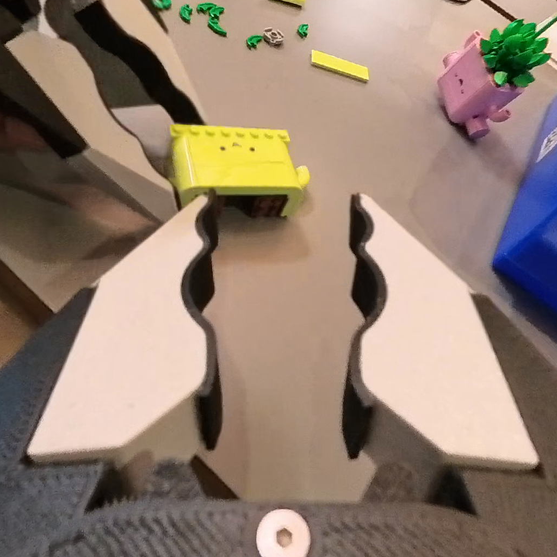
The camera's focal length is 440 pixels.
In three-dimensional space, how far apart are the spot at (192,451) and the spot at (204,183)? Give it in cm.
Approximately 14.3 cm
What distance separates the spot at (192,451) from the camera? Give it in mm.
Approximately 78 mm
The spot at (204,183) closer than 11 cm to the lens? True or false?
False
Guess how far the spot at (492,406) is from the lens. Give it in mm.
Approximately 71 mm
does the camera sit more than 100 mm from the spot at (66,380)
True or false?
False
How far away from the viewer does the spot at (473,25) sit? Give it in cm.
Approximately 45.2 cm
